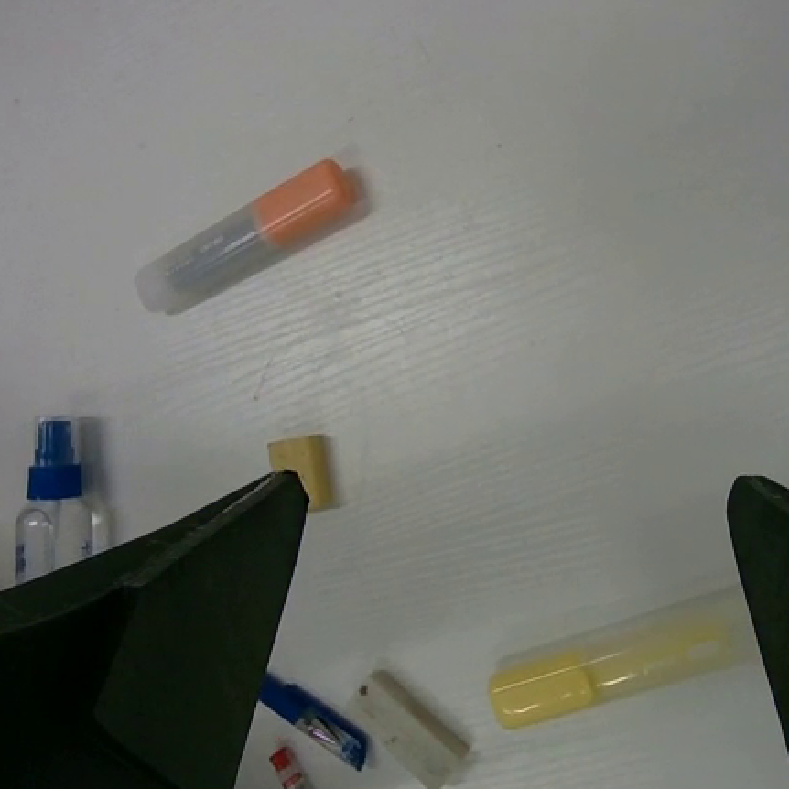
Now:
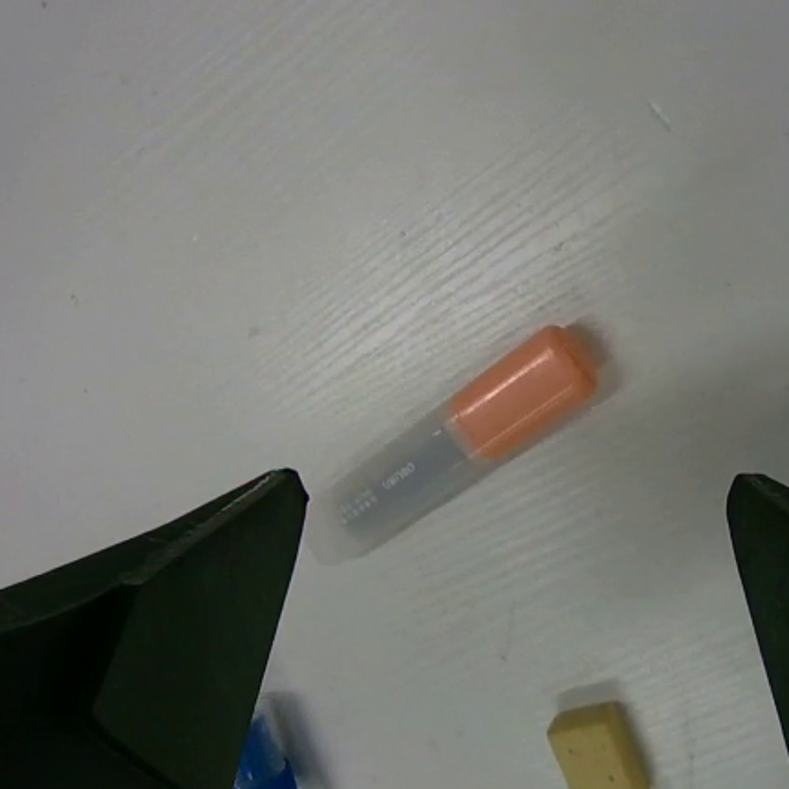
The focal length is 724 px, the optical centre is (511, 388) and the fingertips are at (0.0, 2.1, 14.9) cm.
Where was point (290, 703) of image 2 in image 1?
[94, 425]
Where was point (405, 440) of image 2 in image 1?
[222, 223]
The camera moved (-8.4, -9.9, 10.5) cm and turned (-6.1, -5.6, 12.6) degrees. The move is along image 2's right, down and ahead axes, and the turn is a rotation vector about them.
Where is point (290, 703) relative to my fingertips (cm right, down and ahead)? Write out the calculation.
In image 1: (94, 425)
Lens distortion: small
Corrected for the turn = (94, 425) rotated by (6.1, 5.6, -12.6) degrees = (194, 426)
Shift in y = 426 − 703 = -277 px
Pixels from centre = 426 − 388 = 38 px
Depth = (focal length × move down − pixels from centre × move ahead) / shift = (724 × (-9.9) − 38 × 10.5) / (-277) = (-7167.6 − 399) / (-277) = -7566.6 / (-277) = 27.3 cm
Right of the camera = (x − centre x) × depth / focal length = (290 − 511) × 27.3 / 724 = -8.3 cm
Down from the camera = (y − centre y) × depth / focal length = (703 − 388) × 27.3 / 724 = 11.9 cm
From the fingertips = (right, down, depth) − fingertips = (-8.3, 11.9, 27.3) − (0.0, 2.1, 14.9) = (-8.3, 9.8, 12.4) cm
Is that point where the fingertips would close? no
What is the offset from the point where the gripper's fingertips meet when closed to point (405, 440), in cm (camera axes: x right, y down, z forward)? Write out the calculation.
In image 1: (222, 223)
Lens distortion: small
Corrected for the turn = (222, 223) rotated by (6.1, 5.6, -12.6) degrees = (258, 207)
Shift in y = 207 − 440 = -233 px
Pixels from centre = 207 − 388 = -181 px
Depth = (focal length × move down − pixels from centre × move ahead) / shift = (724 × (-9.9) − (-181) × 10.5) / (-233) = (-7167.6 − (-1900.5)) / (-233) = -5267.1 / (-233) = 22.6 cm
Right of the camera = (x − centre x) × depth / focal length = (405 − 511) × 22.6 / 724 = -3.3 cm
Down from the camera = (y − centre y) × depth / focal length = (440 − 388) × 22.6 / 724 = 1.6 cm
From the fingertips = (right, down, depth) − fingertips = (-3.3, 1.6, 22.6) − (0.0, 2.1, 14.9) = (-3.3, -0.5, 7.7) cm
Is that point where the fingertips would close? no
